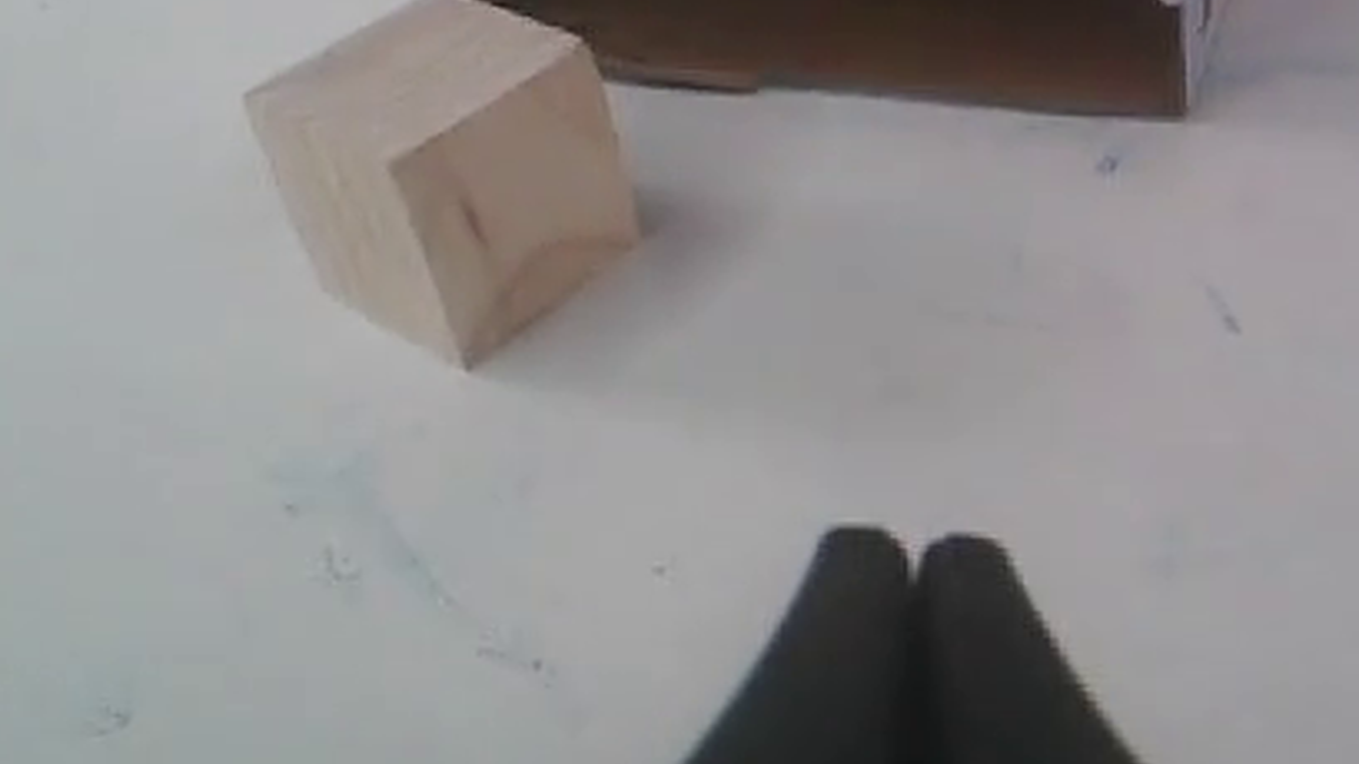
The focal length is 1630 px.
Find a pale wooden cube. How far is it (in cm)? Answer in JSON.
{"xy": [440, 151], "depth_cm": 37.8}
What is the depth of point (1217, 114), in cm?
45.4
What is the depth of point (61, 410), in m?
0.414
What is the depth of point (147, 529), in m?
0.376
